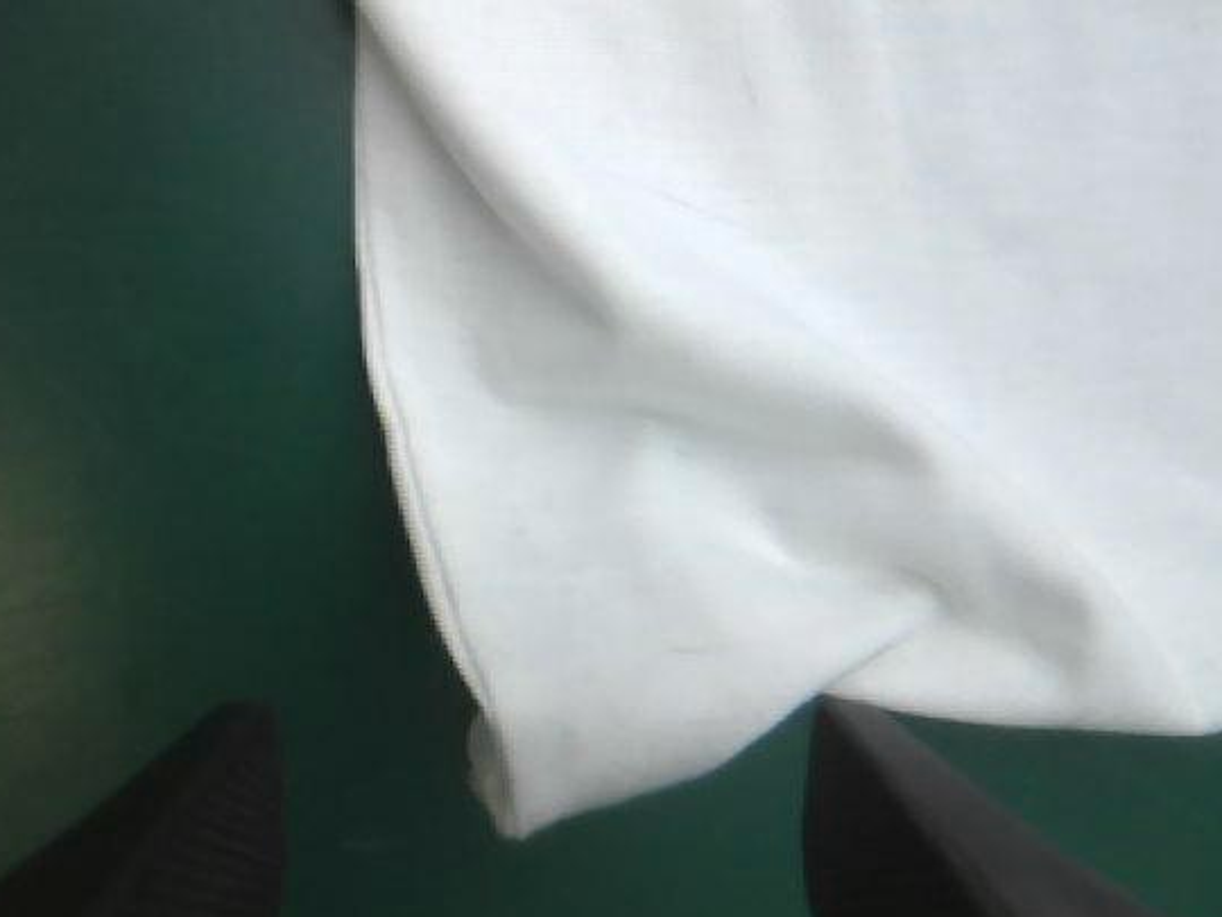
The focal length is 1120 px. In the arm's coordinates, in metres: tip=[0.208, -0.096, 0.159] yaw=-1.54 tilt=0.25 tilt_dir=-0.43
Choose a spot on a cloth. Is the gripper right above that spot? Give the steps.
Cloth: at (820, 340)
Where the gripper would land: (500, 601)
Error right in the picture ≈ 0.057 m
Error up in the picture ≈ 0.044 m
Picture right, in the arm's axes = (cos(yaw), sin(yaw)) = (cos(-1.54), sin(-1.54)) = (0.031, -1.000)
Picture up, in the arm's axes = (-sin(yaw), cos(yaw)) = (1.000, 0.031)
Move = error right × picture right + error up × picture up = 0.057 × (0.031, -1.000) + 0.044 × (1.000, 0.031) = (0.046, -0.056) m
Goal = tip + move = (0.208, -0.096) + (0.046, -0.056) = (0.254, -0.152) m
Length of the move = √(0.046² + (-0.056)²) = 0.072 m
Lined up (within 0.02 m)? 0.072 ≥ 0.02, so no
